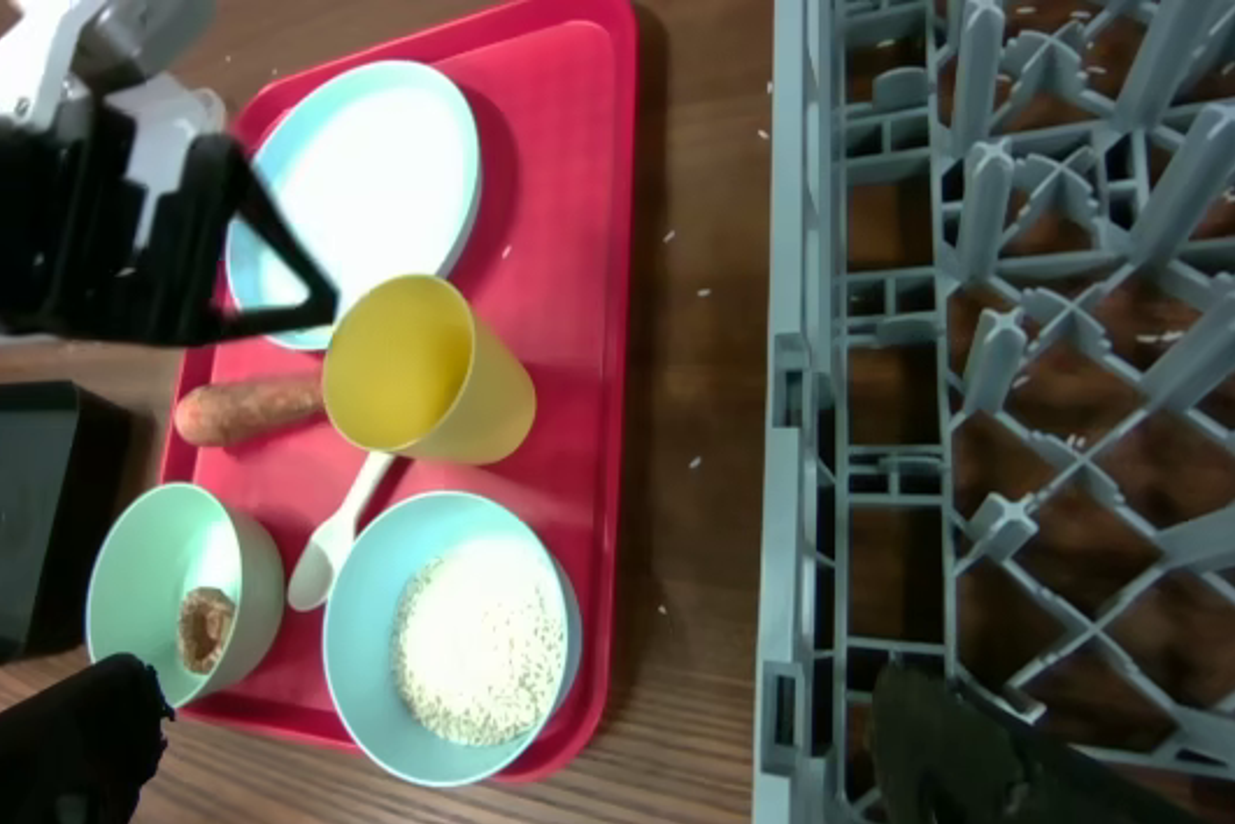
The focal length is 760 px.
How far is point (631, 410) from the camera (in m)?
0.351
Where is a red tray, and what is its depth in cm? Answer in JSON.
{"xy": [536, 57], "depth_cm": 42.8}
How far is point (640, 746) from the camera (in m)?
0.311
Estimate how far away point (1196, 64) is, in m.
0.262
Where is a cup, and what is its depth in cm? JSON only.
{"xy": [429, 387], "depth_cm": 35.8}
